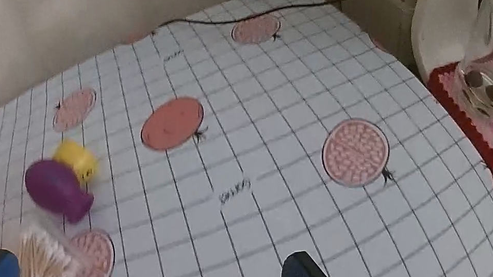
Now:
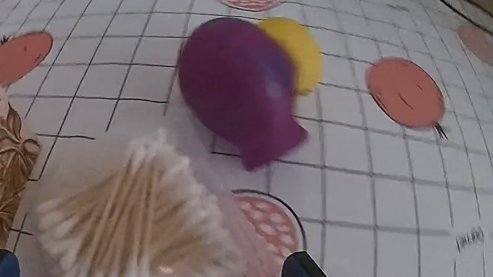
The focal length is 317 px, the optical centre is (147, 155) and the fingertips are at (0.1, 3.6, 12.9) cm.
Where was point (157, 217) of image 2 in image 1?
[38, 260]
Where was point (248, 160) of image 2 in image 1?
[71, 221]
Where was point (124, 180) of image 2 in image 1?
[22, 251]
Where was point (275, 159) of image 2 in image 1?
[88, 212]
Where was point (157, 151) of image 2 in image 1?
[32, 233]
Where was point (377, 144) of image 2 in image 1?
[147, 172]
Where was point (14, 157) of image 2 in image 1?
out of view
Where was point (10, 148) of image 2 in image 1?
out of view
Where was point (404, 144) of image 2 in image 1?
[167, 162]
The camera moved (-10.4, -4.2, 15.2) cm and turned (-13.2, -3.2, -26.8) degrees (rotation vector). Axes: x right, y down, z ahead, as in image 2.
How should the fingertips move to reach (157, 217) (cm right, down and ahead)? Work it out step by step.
In image 1: (38, 260)
Lens distortion: too large to triangulate
Depth by eye ≈ 12.4 cm
Right of the camera = (x − centre x) × depth ÷ focal length = (157 − 147) × 12.4 ÷ 317 = 0.4 cm
Down from the camera = (y − centre y) × depth ÷ focal length = (217 − 155) × 12.4 ÷ 317 = 2.4 cm
From the fingertips = (right, down, depth) − fingertips = (0.4, 2.4, 12.4) − (0.1, 3.6, 12.9) = (0.3, -1.2, -0.5) cm
Between the fingers? maybe
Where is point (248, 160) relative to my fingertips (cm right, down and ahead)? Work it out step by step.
In image 1: (71, 221)
Lens distortion: too large to triangulate
Depth by eye ≈ 14.2 cm
Right of the camera ≈ 4.7 cm
Down from the camera ≈ 0.3 cm
From the fingertips = (right, down, depth) − fingertips = (4.7, 0.3, 14.2) − (0.1, 3.6, 12.9) = (4.6, -3.3, 1.3) cm
Between the fingers? no
